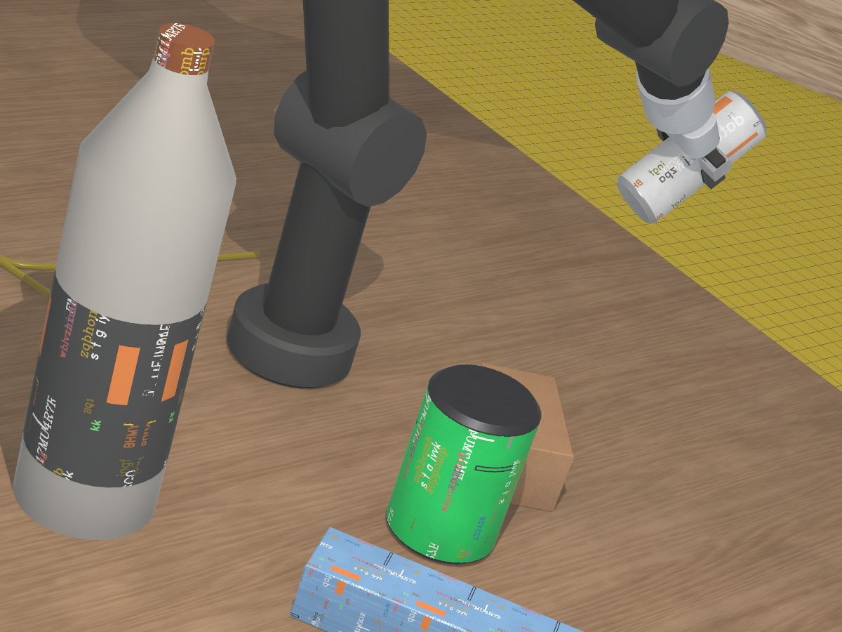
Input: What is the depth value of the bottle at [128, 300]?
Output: approx. 988 millimeters
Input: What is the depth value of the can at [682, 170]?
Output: approx. 1573 millimeters
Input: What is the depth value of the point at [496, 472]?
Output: approx. 1109 millimeters
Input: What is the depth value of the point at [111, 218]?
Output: approx. 966 millimeters
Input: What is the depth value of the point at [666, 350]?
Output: approx. 1473 millimeters
